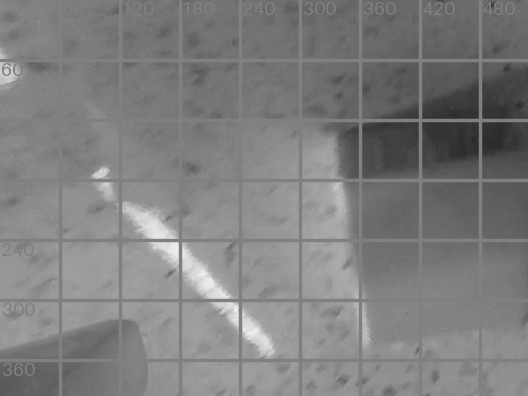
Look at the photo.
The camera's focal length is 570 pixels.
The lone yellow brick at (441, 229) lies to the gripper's right.
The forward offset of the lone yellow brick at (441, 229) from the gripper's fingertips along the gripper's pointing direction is 0.9 centimeters.
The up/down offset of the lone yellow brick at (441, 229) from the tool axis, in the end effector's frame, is 1.9 centimeters up.
